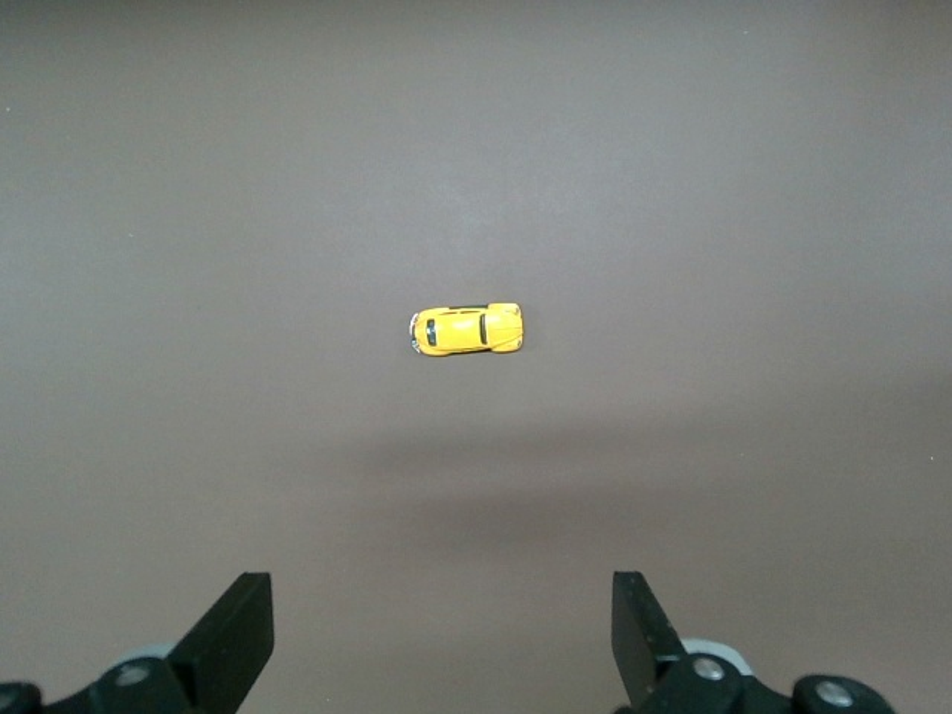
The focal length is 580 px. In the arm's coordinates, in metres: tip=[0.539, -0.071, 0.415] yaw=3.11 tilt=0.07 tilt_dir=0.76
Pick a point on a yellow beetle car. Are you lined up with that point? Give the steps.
Yellow beetle car: at (467, 327)
Going straight down, the gripper lands at: (491, 367)
Error right in the picture ≈ -0.020 m
Error up in the picture ≈ 0.042 m
Picture right, in the arm's axes = (cos(yaw), sin(yaw)) = (cos(3.11), sin(3.11)) = (-1.000, 0.032)
Picture up, in the arm's axes = (-sin(yaw), cos(yaw)) = (-0.032, -1.000)
Move = error right × picture right + error up × picture up = -0.020 × (-1.000, 0.032) + 0.042 × (-0.032, -1.000) = (0.019, -0.043) m
New position = tip + move = (0.539, -0.071) + (0.019, -0.043) = (0.558, -0.114) m
Distance to move = √(0.019² + (-0.043)²) = 0.047 m
Lined up (within 0.02 m)? 0.047 ≥ 0.02, so no
